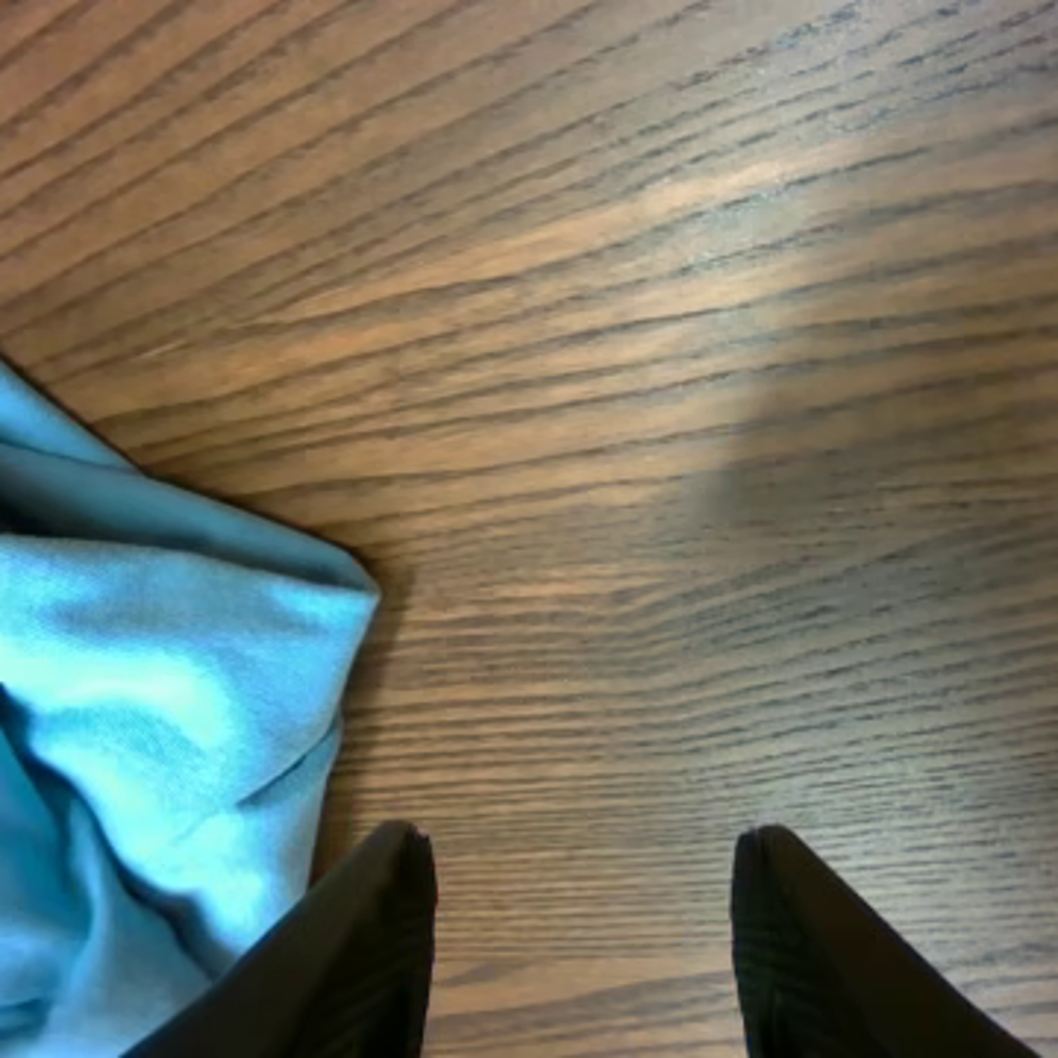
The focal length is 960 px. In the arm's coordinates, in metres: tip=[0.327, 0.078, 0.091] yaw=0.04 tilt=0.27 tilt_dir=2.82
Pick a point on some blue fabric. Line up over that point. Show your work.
Blue fabric: at (4, 650)
Spot straight below the gripper: (712, 543)
Gap right in the picture: about -0.137 m
Gap up in the picture: about -0.024 m
Picture right, in the arm's axes = (cos(yaw), sin(yaw)) = (cos(0.04), sin(0.04)) = (0.999, 0.040)
Picture up, in the arm's axes = (-sin(yaw), cos(yaw)) = (-0.040, 0.999)
Move = gap right * picture right + gap up * picture up = -0.137 * (0.999, 0.040) + (-0.024) * (-0.040, 0.999) = (-0.136, -0.029) m
Target = tip + move = (0.327, 0.078) + (-0.136, -0.029) = (0.191, 0.049) m
Distance to move = sqrt((-0.136)^2 + (-0.029)^2) = 0.139 m
Already lined up (within 0.02 m)? 0.139 >= 0.02, so no
